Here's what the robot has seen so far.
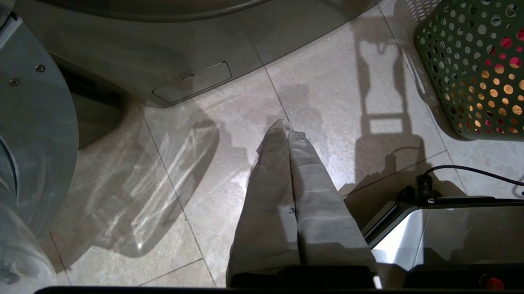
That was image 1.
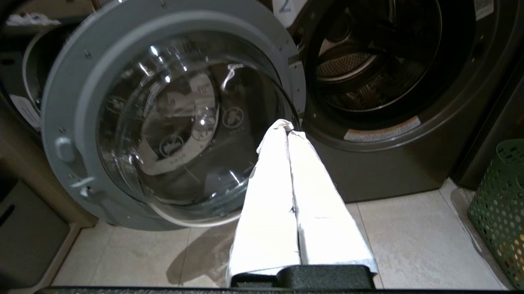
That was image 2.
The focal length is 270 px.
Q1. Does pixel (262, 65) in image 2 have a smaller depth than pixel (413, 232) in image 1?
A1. No.

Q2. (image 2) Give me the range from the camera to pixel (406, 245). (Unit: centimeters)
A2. Roughly 93.8 cm.

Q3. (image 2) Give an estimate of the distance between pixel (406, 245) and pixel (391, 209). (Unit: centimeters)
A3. Roughly 14.9 cm.

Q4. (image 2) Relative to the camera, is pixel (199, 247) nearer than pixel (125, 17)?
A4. No.

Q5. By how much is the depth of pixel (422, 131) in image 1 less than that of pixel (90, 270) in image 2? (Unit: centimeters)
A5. 32.9 cm.

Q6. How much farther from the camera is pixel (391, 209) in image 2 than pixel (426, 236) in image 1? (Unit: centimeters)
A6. 62.0 cm.

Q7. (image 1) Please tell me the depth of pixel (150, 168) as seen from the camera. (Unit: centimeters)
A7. Roughly 69.3 cm.

